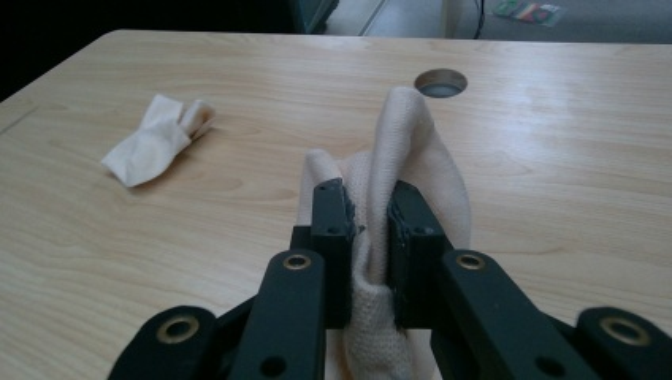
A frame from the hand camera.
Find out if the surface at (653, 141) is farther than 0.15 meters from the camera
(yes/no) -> Yes
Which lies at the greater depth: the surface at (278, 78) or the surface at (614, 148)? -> surface at (278, 78)
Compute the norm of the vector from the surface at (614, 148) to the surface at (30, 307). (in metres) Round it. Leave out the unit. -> 0.43
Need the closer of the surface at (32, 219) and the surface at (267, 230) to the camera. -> surface at (267, 230)
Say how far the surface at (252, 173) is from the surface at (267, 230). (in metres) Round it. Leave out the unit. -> 0.06
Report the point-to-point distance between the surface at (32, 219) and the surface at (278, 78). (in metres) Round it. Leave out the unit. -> 0.26
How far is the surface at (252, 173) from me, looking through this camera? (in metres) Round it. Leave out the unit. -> 0.29
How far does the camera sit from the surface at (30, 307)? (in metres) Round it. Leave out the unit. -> 0.24
